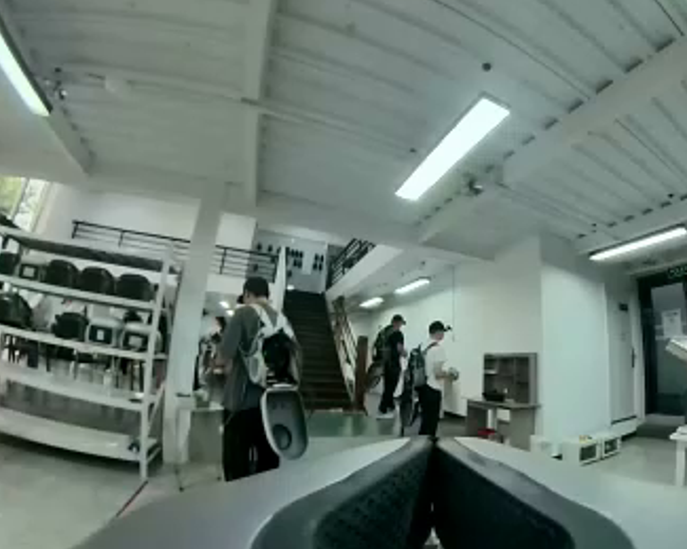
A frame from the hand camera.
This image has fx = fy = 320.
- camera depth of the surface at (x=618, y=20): 0.99 meters
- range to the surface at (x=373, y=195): 3.39 meters
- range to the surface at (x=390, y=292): 5.76 meters
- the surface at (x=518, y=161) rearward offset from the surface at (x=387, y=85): 0.29 meters
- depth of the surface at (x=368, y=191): 3.32 meters
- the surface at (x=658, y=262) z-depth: 2.96 meters
